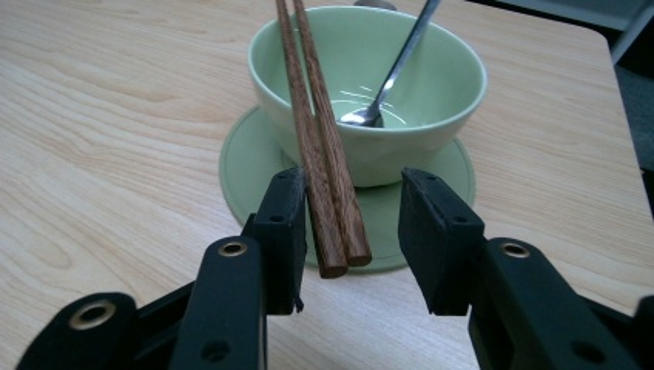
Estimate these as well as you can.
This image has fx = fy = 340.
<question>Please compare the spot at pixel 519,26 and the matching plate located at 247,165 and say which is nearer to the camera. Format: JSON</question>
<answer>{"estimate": "matching plate located at 247,165"}</answer>
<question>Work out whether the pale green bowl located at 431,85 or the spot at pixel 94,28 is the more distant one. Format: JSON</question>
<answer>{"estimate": "spot at pixel 94,28"}</answer>
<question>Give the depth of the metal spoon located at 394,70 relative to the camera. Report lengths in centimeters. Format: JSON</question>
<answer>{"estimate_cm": 20.1}</answer>
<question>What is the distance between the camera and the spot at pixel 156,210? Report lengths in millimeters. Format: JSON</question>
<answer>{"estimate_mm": 184}</answer>
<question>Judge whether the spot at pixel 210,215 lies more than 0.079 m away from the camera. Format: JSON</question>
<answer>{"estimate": true}</answer>
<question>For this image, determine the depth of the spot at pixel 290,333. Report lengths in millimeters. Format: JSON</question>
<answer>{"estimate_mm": 147}</answer>
